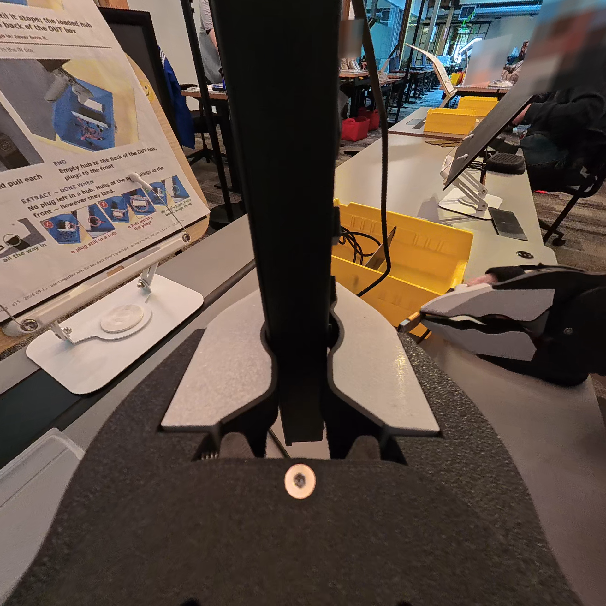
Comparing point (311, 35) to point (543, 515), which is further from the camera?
point (543, 515)

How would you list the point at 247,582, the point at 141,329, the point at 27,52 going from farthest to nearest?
the point at 141,329, the point at 27,52, the point at 247,582

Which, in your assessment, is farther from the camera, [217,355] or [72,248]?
[72,248]

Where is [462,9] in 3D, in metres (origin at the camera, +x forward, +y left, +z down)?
(4.877, -3.060, -5.634)

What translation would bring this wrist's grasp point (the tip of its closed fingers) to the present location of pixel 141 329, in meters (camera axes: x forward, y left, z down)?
(0.268, 0.261, 0.052)

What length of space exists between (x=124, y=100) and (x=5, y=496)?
15.86 inches

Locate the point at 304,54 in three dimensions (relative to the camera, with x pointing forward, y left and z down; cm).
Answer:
(4.4, 0.0, -4.3)

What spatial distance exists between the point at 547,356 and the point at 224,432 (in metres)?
0.267

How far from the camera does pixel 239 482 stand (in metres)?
0.049

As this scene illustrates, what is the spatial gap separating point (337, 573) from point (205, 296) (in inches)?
19.00

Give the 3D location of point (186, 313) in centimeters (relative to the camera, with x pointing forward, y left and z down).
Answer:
(43.8, 20.1, 1.9)

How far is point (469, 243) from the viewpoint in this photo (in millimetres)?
471

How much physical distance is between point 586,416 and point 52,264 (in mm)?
650

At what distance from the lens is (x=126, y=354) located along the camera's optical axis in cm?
37.7

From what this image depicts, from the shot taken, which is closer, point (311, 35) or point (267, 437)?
point (311, 35)

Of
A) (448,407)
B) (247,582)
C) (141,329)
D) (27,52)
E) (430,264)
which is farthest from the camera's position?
(430,264)

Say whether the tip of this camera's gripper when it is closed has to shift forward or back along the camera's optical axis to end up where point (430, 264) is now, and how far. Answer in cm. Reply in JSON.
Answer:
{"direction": "forward", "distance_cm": 38.2}

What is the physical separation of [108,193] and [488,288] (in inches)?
15.95

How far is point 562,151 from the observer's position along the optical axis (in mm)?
1511

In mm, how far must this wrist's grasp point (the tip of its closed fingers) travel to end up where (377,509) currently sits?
109

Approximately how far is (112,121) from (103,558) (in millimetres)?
405

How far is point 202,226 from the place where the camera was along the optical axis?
0.400 m

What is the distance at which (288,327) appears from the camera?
0.083 m

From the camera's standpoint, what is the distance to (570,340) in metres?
0.199

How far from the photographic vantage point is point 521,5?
4.557 metres

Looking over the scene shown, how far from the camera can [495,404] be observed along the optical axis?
0.336 m

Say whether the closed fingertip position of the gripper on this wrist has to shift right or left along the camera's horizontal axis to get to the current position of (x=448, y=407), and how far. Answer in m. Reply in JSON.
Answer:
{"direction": "right", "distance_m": 0.040}
